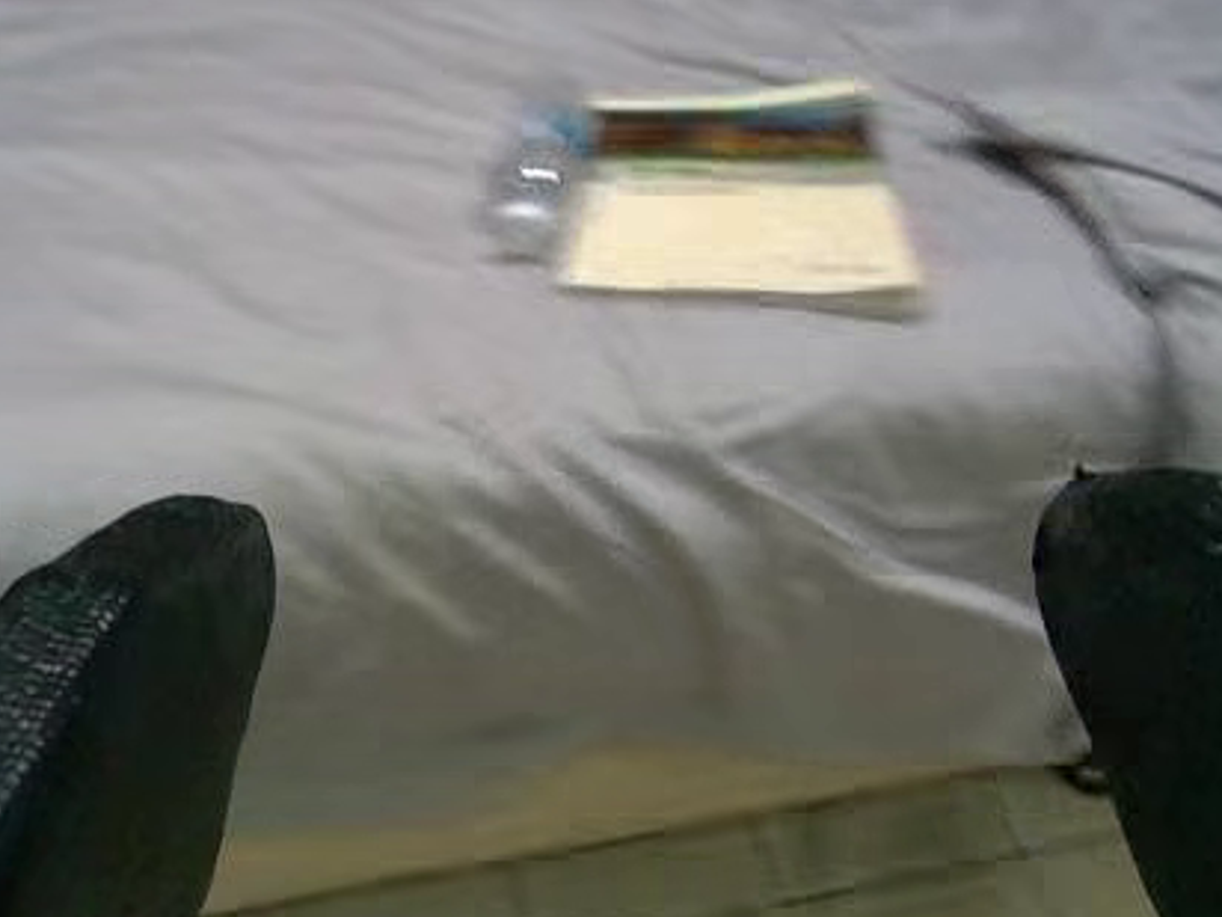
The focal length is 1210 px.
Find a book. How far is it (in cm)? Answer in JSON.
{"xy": [737, 194], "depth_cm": 75.8}
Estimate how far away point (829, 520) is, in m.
0.623
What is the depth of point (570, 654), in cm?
62.0
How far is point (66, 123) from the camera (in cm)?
84.8
